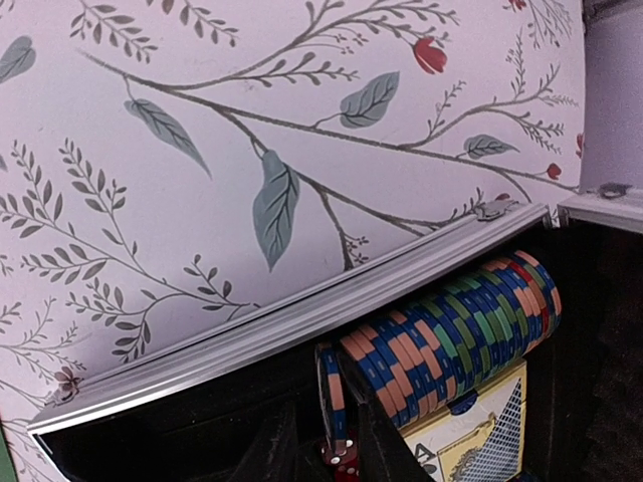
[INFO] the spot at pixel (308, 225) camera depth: 12cm
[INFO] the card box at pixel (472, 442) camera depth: 12cm
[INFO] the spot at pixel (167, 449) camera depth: 11cm
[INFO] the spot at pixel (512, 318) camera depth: 9cm
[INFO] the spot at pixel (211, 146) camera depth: 11cm
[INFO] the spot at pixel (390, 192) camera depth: 13cm
